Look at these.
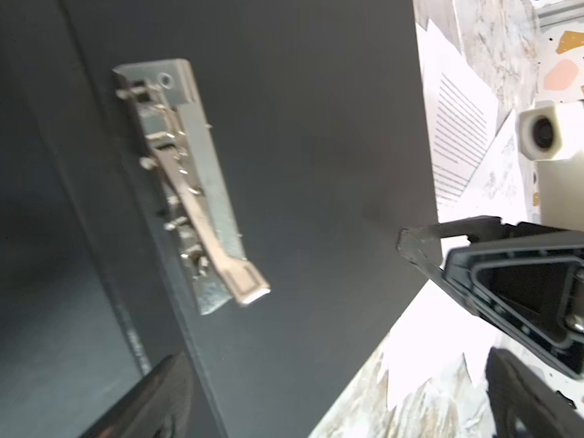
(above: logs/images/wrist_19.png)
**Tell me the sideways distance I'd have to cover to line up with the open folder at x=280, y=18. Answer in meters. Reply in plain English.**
I need to move sideways to line up with the open folder at x=280, y=18, and the move is 0.027 m left.

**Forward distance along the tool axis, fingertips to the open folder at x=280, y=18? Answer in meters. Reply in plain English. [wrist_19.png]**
Along the tool axis, the open folder at x=280, y=18 sits beyond the tool tip by 0.130 m.

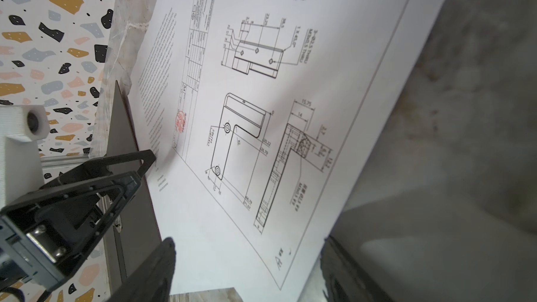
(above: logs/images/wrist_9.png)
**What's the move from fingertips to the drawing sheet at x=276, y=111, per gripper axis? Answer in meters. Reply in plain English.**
The end effector reaches the drawing sheet at x=276, y=111 with its fingertips after moving 0.017 m right, 0.045 m up and 0.049 m forward.

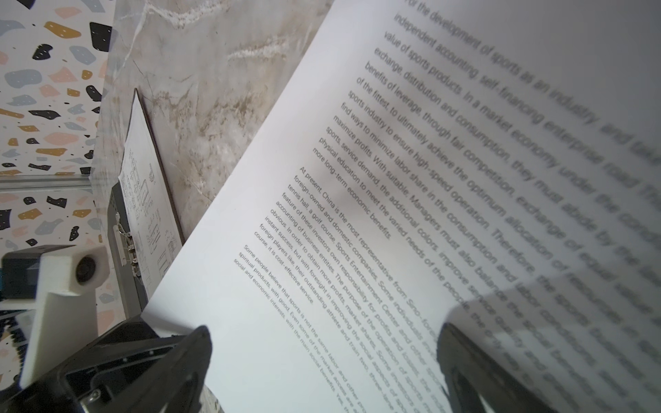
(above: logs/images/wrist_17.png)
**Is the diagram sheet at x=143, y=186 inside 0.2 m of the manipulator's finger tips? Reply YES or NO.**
NO

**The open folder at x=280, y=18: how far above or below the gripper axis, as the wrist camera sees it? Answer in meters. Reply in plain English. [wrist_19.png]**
In the gripper's frame, the open folder at x=280, y=18 sits relative to its pointing line, up or down, at 0.078 m up.

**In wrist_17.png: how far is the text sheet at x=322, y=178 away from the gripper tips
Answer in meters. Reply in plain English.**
The Euclidean distance from the gripper fingertips to the text sheet at x=322, y=178 is 0.072 m.

